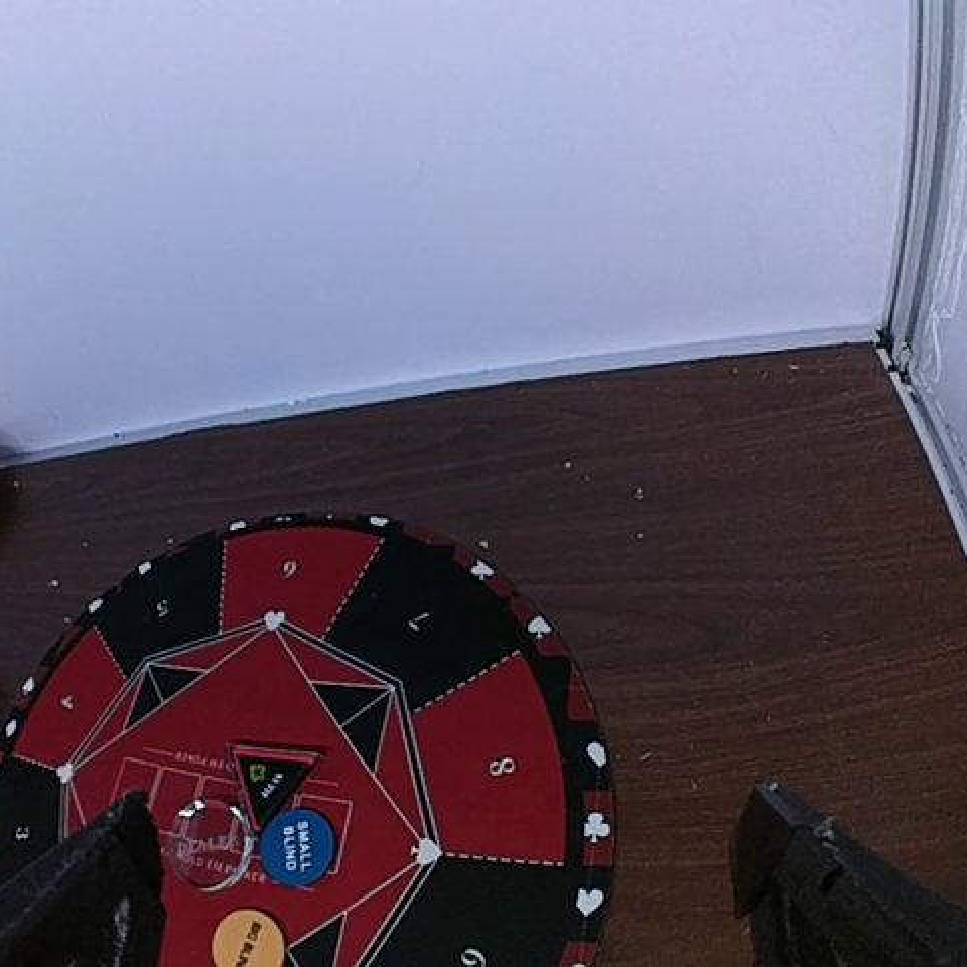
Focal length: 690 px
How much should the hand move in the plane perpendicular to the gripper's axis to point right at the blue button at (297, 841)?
88 mm to the left, then 254 mm down.

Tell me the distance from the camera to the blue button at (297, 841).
Approximately 360 mm.

